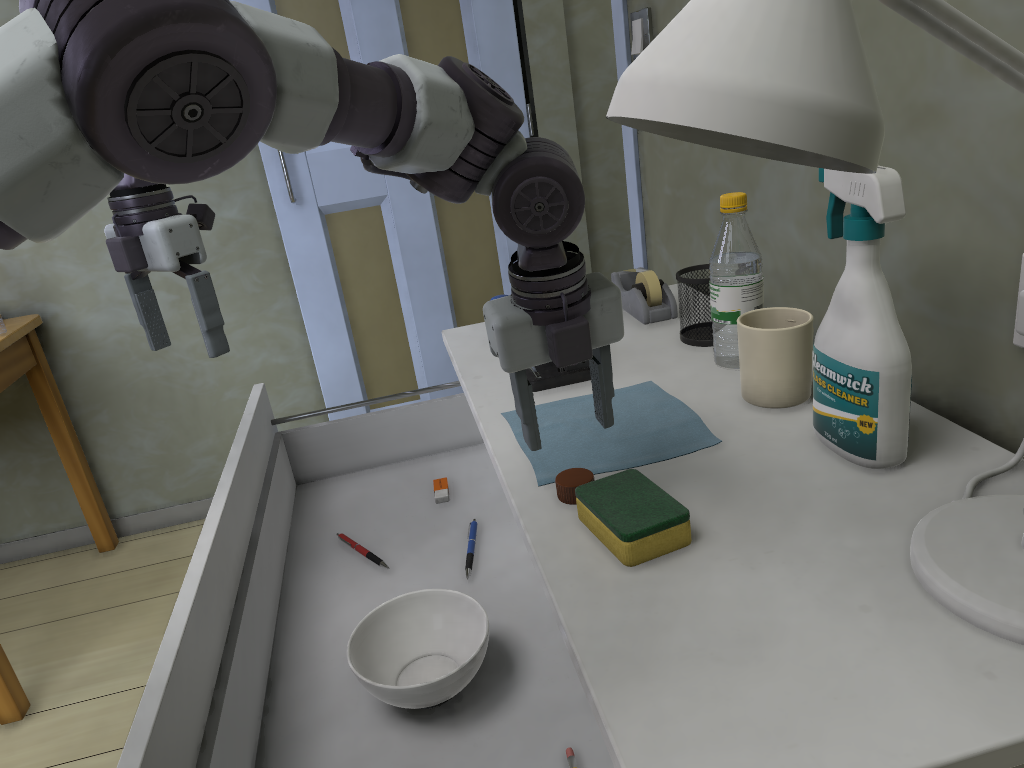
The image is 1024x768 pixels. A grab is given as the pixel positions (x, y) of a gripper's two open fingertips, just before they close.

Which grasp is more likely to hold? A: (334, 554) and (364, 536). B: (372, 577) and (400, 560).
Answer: A

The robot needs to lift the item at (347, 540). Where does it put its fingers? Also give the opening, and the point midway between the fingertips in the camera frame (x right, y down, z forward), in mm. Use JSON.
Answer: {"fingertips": [[346, 561], [376, 544]], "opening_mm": 50, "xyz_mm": [-213, 239, 1058]}

